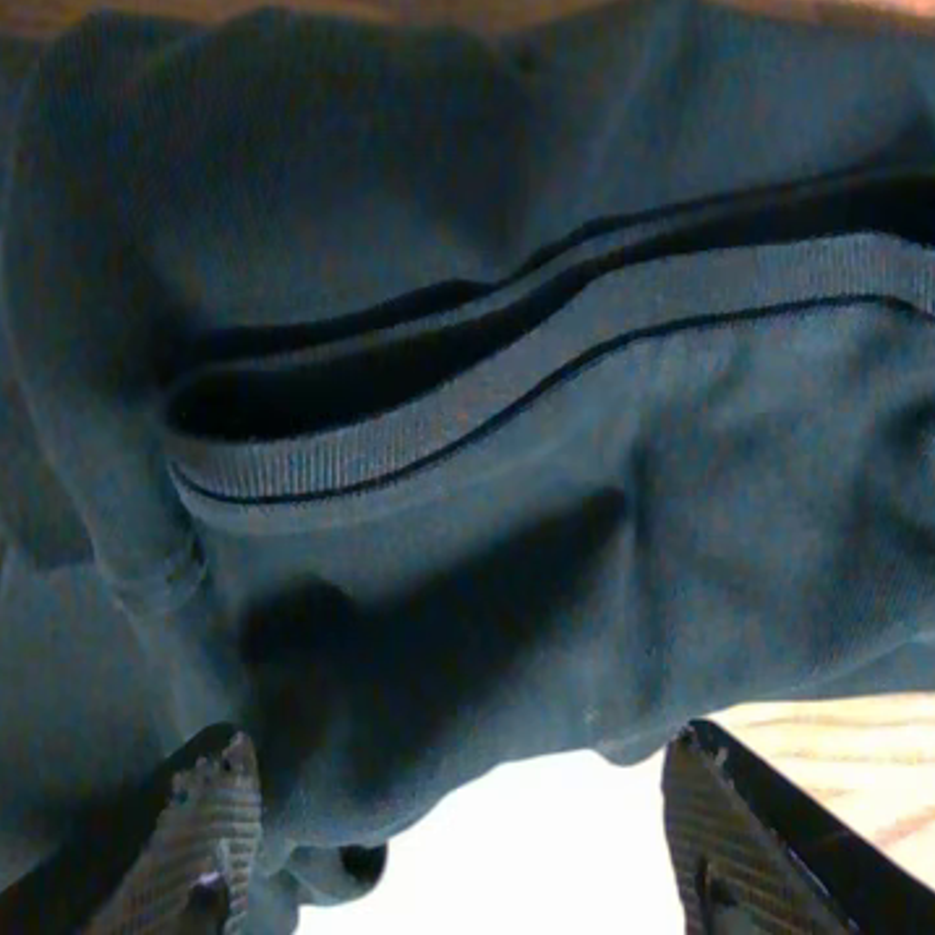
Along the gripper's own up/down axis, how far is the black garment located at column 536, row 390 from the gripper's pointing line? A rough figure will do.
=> 21mm up
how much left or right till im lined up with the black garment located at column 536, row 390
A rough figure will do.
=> 13mm right
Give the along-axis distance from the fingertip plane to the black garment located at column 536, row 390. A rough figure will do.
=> 64mm
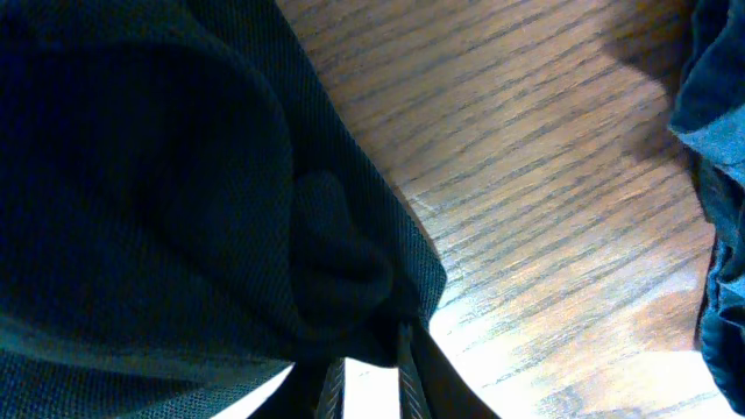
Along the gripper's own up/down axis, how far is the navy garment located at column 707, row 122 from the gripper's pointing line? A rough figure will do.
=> 57mm up
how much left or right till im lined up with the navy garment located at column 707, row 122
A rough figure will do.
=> 63mm right
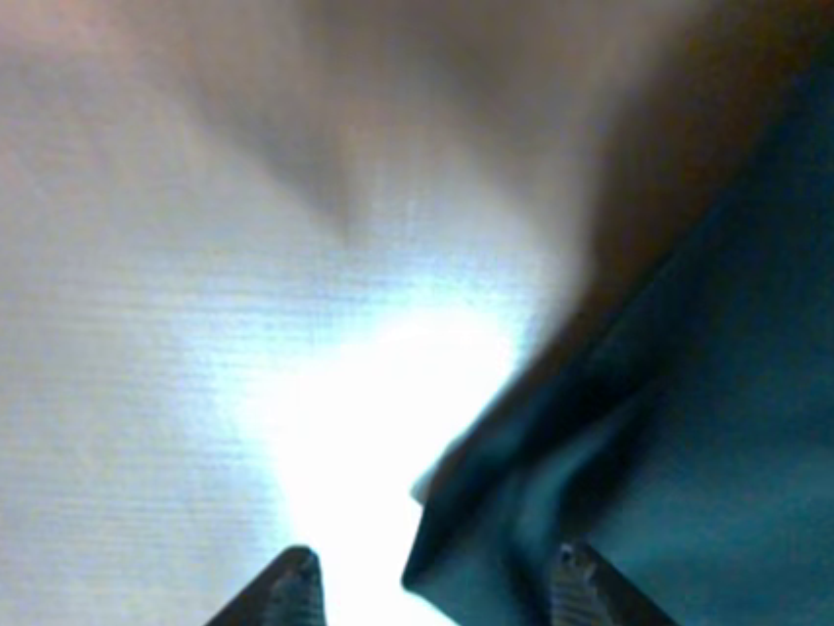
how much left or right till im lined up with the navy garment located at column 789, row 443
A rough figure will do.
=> 84mm right
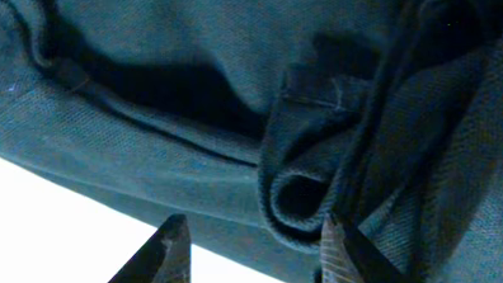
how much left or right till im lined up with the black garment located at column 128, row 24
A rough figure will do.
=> 44mm left
